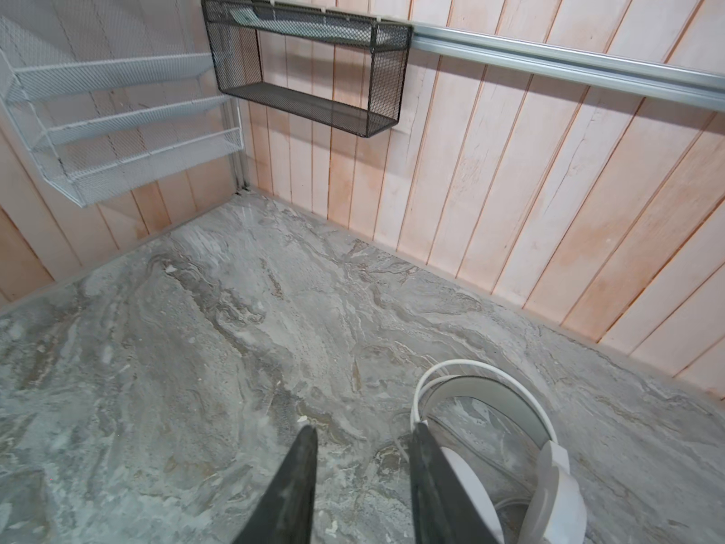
<question>What tool-frame translation puts the tip on the white headset @ (x=556, y=490)? A rough figure will do.</question>
<answer>You'd move 0.19 m to the right, 0.22 m down and 0.10 m forward.</answer>
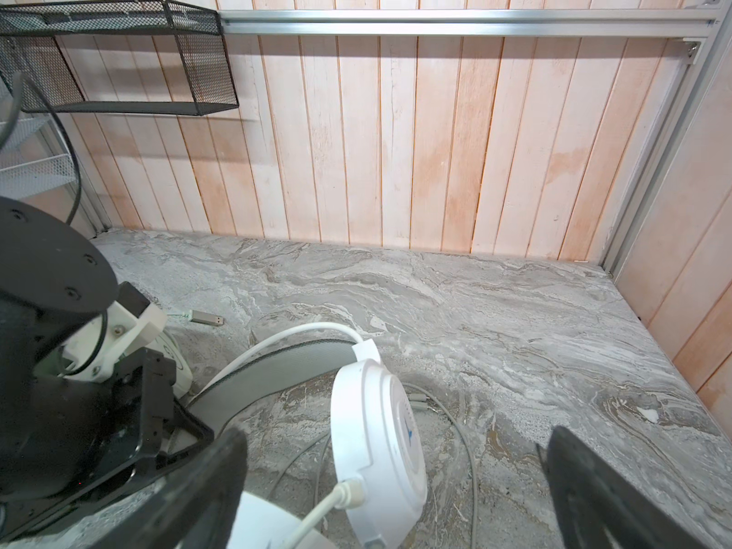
<question>What tool-frame translation puts the tip on the white ear cup @ (x=380, y=456)? A rough figure will do.</question>
<answer>You'd move 0.01 m to the left, 0.08 m down and 0.05 m forward.</answer>
